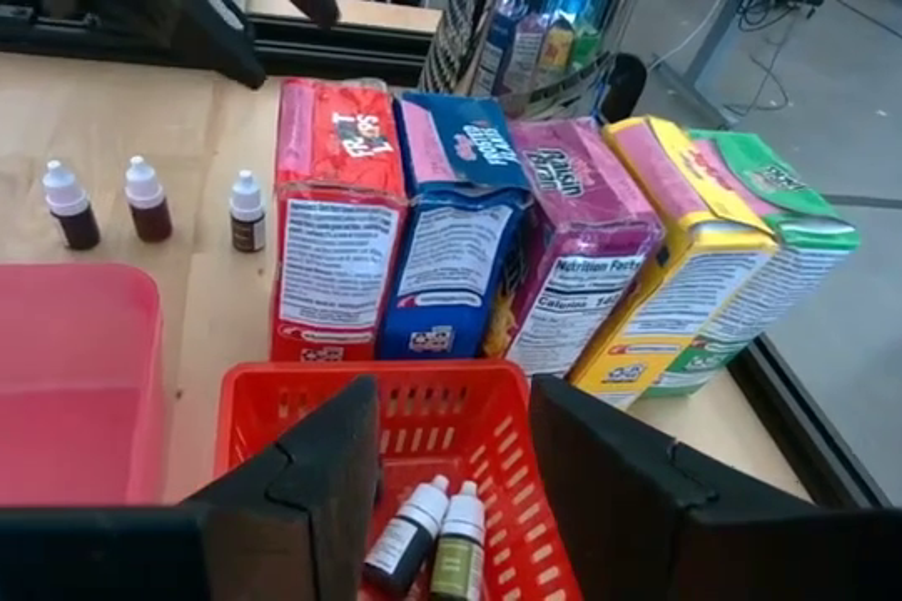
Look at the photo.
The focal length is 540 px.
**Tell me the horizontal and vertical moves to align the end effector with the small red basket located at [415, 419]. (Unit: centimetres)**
Left: 0 cm; down: 7 cm

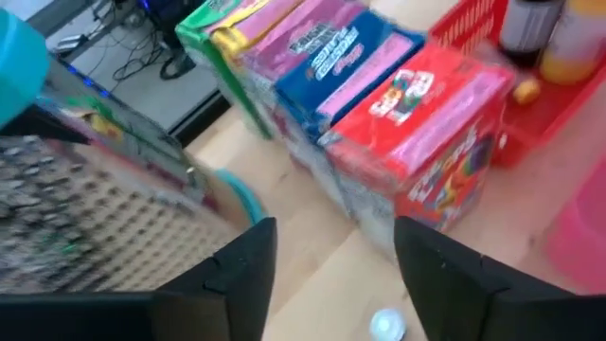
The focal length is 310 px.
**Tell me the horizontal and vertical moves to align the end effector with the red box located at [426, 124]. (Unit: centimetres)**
Right: 4 cm; up: 3 cm

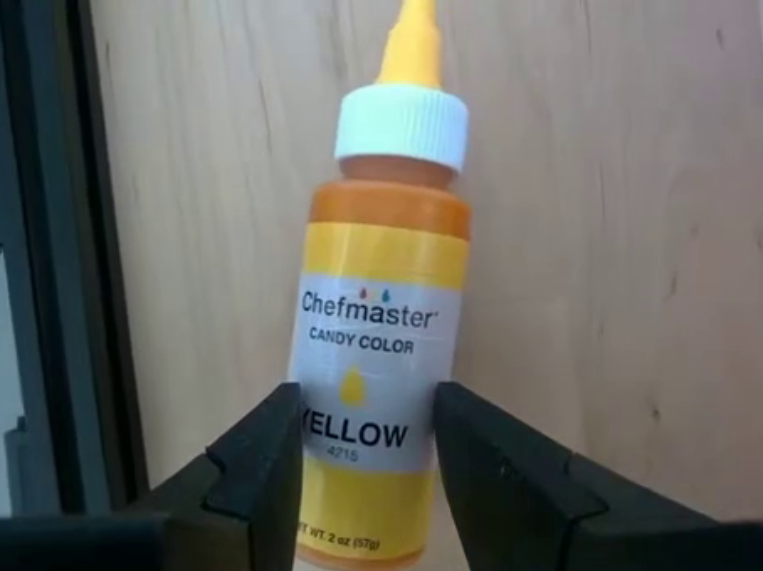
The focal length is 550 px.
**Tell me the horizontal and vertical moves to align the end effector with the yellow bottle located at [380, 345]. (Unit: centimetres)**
Right: 0 cm; up: 2 cm

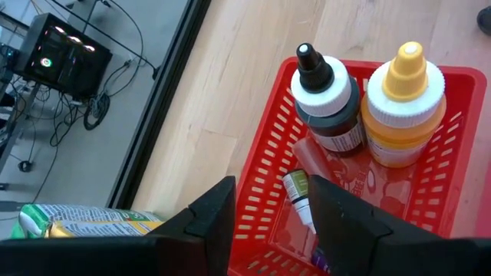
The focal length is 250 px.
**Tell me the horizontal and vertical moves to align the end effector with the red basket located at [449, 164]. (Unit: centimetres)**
Right: 9 cm; up: 0 cm

